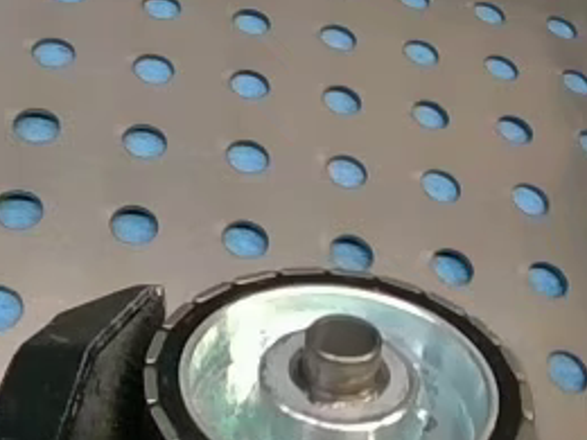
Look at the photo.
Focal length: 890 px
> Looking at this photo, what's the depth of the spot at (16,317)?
112 mm
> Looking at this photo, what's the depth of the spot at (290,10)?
159 mm
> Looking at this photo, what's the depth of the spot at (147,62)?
144 mm
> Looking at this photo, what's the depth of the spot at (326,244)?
129 mm
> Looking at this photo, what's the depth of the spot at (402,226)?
135 mm
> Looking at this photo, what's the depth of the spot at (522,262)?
137 mm
